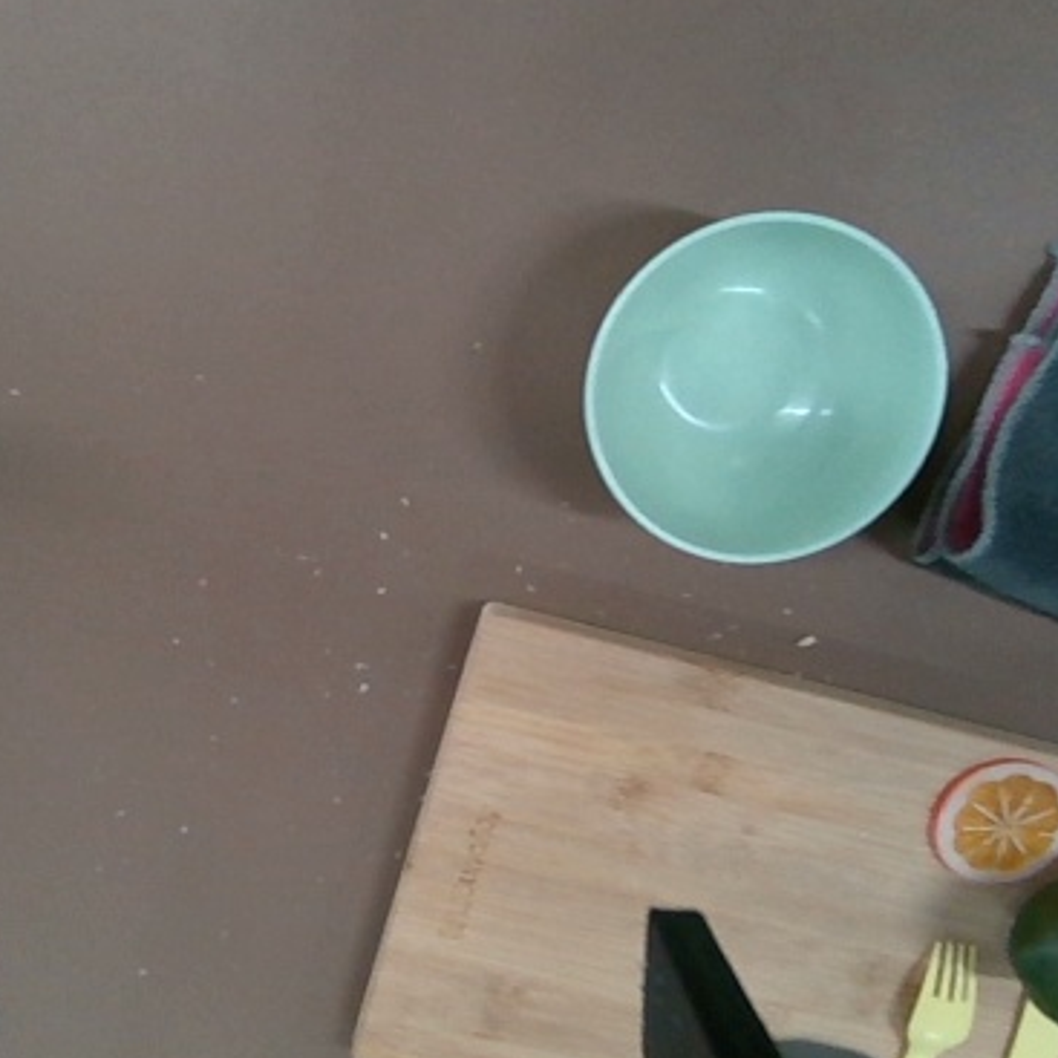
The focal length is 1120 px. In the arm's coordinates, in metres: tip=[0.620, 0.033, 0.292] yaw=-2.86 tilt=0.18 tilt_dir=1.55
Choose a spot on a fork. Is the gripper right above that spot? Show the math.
Fork: pixel (949, 987)
Going straight down, the gripper lands at: (406, 470)
Error right in the picture ≈ 0.234 m
Error up in the picture ≈ -0.223 m
Picture right, in the arm's axes = (cos(yaw), sin(yaw)) = (cos(-2.86), sin(-2.86)) = (-0.961, -0.278)
Picture up, in the arm's axes = (-sin(yaw), cos(yaw)) = (0.278, -0.961)
Move = error right × picture right + error up × picture up = 0.234 × (-0.961, -0.278) + (-0.223) × (0.278, -0.961) = (-0.287, 0.149) m
Target = tip + move = (0.620, 0.033) + (-0.287, 0.149) = (0.333, 0.182) m
Distance to move = √((-0.287)² + 0.149²) = 0.323 m
Lined up (within 0.02 m)? 0.323 ≥ 0.02, so no
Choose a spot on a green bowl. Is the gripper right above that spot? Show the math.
Green bowl: pixel (771, 358)
Going straight down, the gripper lands at: (406, 470)
Error right in the picture ≈ 0.134 m
Error up in the picture ≈ 0.048 m
Picture right, in the arm's axes = (cos(yaw), sin(yaw)) = (cos(-2.86), sin(-2.86)) = (-0.961, -0.278)
Picture up, in the arm's axes = (-sin(yaw), cos(yaw)) = (0.278, -0.961)
Move = error right × picture right + error up × picture up = 0.134 × (-0.961, -0.278) + 0.048 × (0.278, -0.961) = (-0.115, -0.083) m
Target = tip + move = (0.620, 0.033) + (-0.115, -0.083) = (0.505, -0.050) m
Distance to move = √((-0.115)² + (-0.083)²) = 0.142 m
Lined up (within 0.02 m)? 0.142 ≥ 0.02, so no
